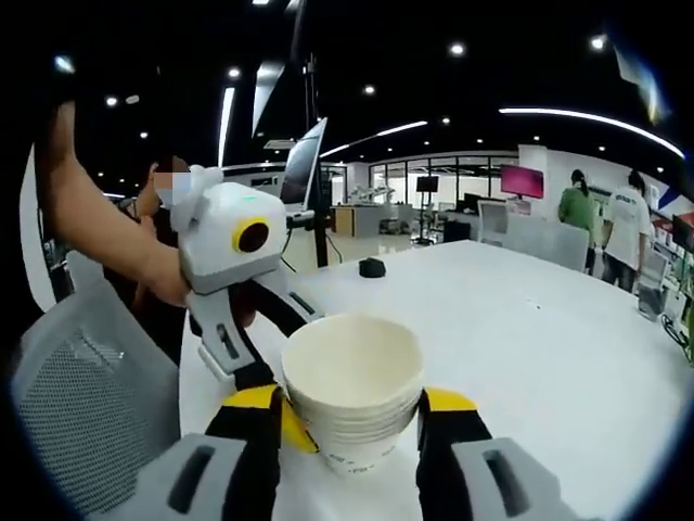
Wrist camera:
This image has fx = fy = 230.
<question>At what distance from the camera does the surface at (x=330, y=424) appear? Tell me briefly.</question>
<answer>The surface at (x=330, y=424) has a depth from the camera of 0.081 metres.</answer>
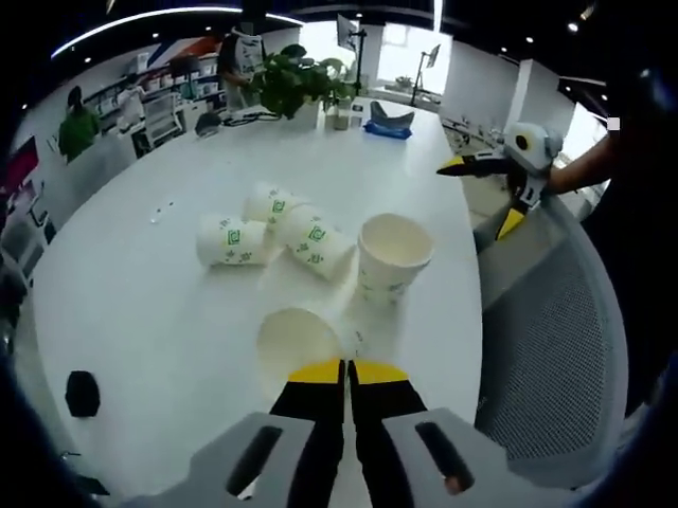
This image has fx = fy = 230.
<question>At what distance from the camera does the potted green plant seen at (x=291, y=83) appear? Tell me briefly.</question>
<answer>The potted green plant seen at (x=291, y=83) has a depth from the camera of 0.540 metres.</answer>
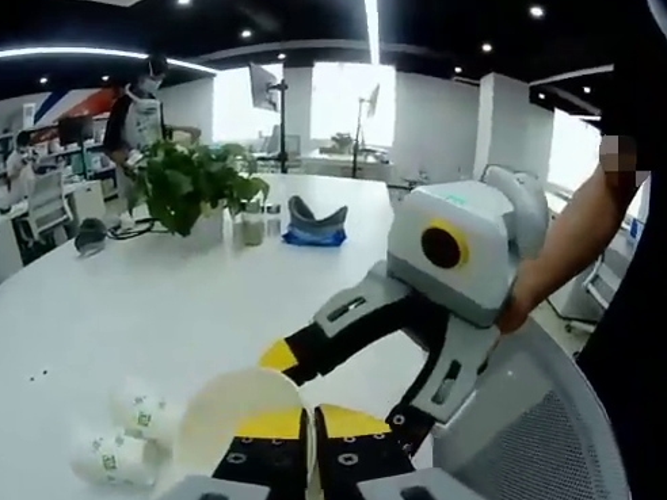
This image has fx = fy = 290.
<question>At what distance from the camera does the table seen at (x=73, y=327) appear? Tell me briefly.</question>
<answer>The table seen at (x=73, y=327) has a depth from the camera of 0.378 metres.</answer>
